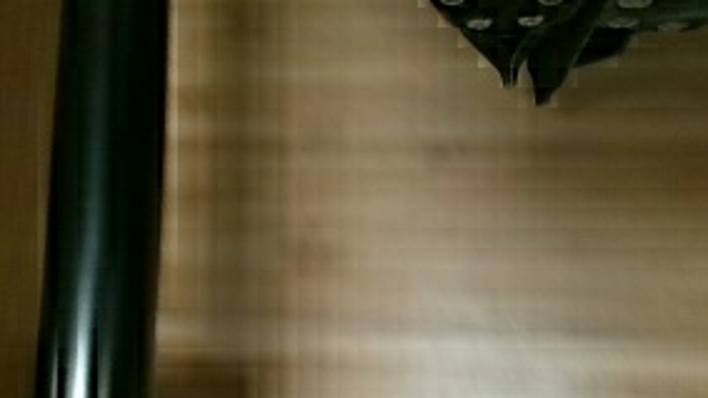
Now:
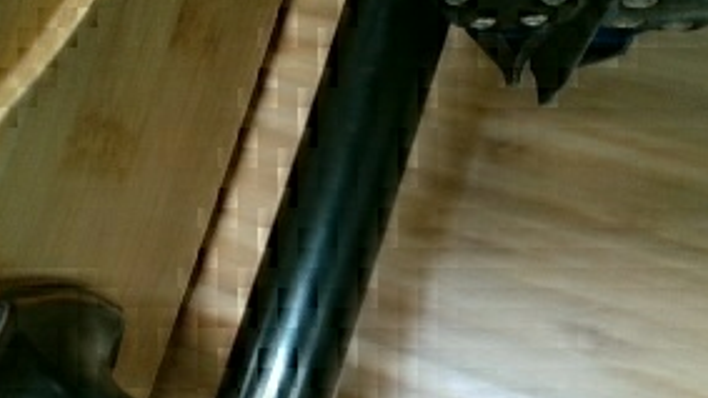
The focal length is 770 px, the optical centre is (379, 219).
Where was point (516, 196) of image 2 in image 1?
[223, 140]
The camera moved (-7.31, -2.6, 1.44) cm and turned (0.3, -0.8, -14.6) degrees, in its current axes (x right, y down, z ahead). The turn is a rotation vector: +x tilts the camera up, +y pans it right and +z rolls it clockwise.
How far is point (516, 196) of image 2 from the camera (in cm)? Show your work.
Match in image 1: (223, 140)
Lens distortion: small
Corrected for the turn = (223, 140) rotated by (-0.3, 0.8, 14.6) degrees = (258, 109)
Parallax in x = 258 - 516 = -258 px
Pixels from centre = 258 - 379 = -121 px
Depth = (focal length × move right - pixels from centre × move ahead) / parallax = (770 × (-7.31) - (-121) × 1.44) / (-258) = (-5628.7 - (-174.24)) / (-258) = -5454.46 / (-258) = 21.1 cm
